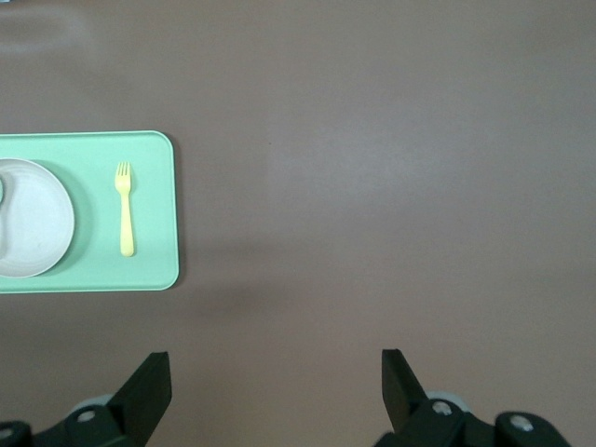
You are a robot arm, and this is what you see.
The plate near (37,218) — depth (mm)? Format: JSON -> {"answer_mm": 603}
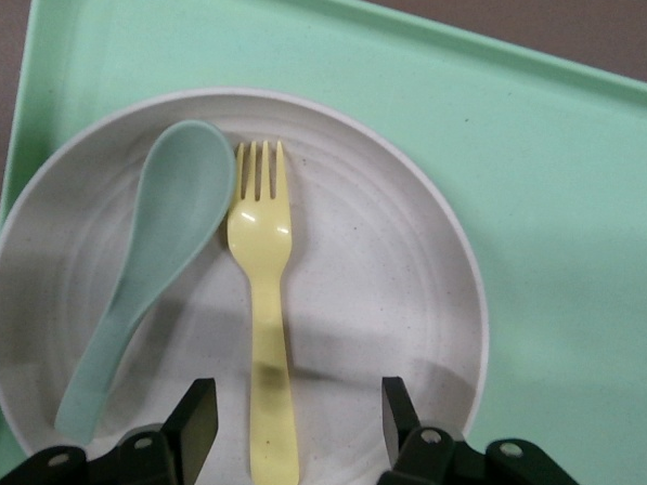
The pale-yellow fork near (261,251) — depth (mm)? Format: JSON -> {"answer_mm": 172}
